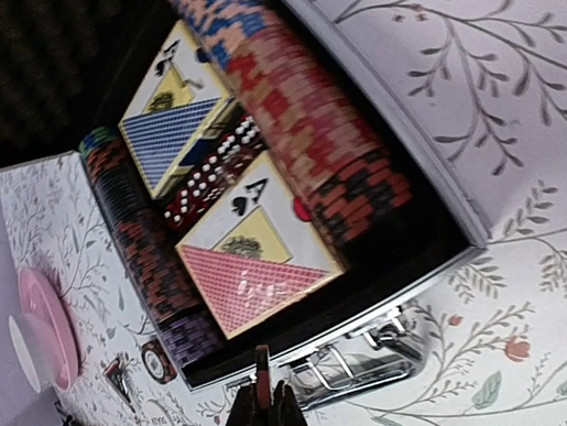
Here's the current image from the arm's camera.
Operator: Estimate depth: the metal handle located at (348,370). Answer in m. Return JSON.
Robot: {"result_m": 0.179}
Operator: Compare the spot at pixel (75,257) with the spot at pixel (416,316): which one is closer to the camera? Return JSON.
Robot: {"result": "spot at pixel (416,316)"}
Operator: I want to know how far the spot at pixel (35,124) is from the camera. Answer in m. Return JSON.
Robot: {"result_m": 0.224}
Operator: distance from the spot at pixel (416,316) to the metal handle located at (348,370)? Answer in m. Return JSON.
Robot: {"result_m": 0.046}
